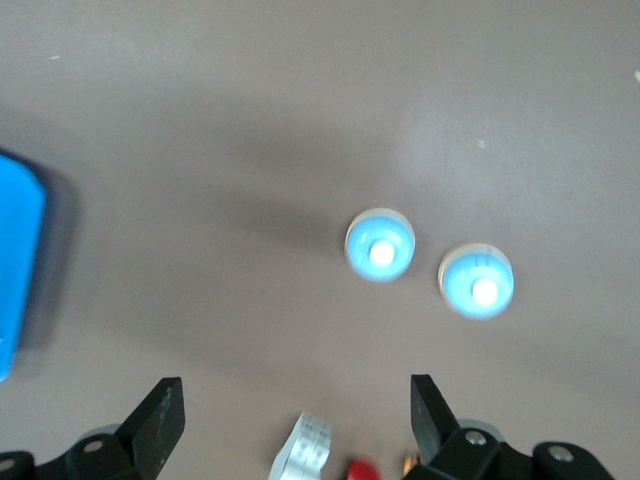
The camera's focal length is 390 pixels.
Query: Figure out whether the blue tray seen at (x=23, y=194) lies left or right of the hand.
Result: left
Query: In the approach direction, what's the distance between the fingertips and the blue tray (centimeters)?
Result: around 25.3 cm
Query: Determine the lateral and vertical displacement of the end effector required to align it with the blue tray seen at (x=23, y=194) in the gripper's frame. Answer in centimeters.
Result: left by 30.1 cm / up by 8.1 cm
